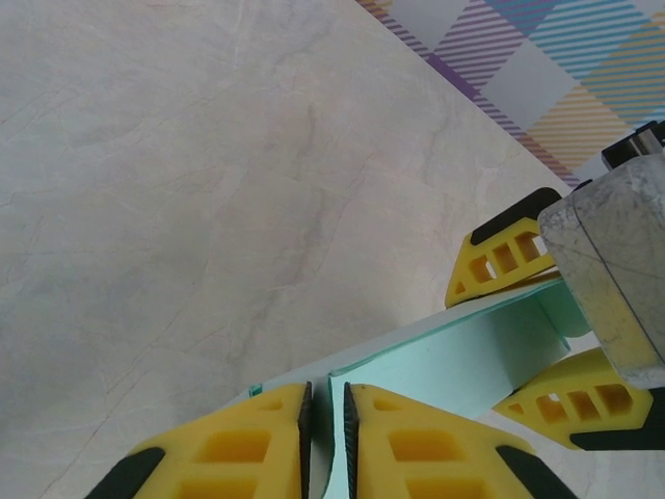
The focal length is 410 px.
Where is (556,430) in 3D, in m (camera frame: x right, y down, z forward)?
(0.085, 0.067, 0.150)

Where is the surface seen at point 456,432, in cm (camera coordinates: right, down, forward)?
(2.2, 3.0, 6.7)

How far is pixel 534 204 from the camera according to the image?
5.71 inches

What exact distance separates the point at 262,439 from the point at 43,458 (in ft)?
0.50

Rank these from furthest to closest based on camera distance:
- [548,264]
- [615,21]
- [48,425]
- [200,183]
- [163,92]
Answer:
[615,21], [163,92], [200,183], [48,425], [548,264]

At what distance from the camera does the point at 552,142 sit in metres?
0.57

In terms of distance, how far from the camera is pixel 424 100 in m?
0.47

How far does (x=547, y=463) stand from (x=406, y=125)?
1.055 ft

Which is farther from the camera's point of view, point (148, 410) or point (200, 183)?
point (200, 183)

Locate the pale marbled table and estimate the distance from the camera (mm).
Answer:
(188, 208), 258 mm

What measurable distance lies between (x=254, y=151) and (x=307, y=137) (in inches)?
2.21

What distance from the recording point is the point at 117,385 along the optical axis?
0.629 feet

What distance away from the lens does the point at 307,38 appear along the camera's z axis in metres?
0.43

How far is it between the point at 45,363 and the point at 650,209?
22.4cm

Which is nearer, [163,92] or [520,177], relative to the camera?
[163,92]

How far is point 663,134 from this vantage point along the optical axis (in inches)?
4.92

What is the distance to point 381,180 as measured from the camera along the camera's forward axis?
1.179 feet

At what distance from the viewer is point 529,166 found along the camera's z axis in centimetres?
50.4
